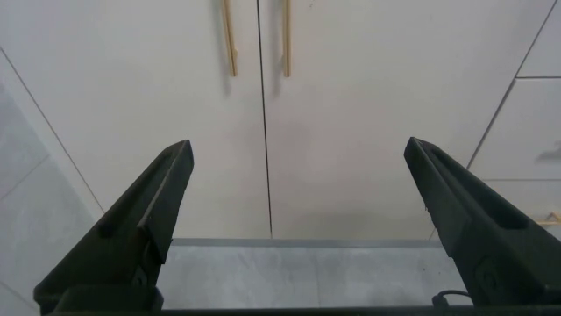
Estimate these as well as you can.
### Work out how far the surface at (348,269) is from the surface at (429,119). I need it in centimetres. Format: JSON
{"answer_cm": 50.3}

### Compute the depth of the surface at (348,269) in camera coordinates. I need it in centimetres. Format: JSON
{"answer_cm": 79.3}

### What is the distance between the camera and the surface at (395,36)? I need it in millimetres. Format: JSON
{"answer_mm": 368}

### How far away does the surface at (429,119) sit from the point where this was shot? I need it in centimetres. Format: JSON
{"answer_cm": 44.9}

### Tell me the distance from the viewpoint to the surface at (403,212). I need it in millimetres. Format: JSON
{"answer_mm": 600}

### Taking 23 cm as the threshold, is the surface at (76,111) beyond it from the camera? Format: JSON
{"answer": true}

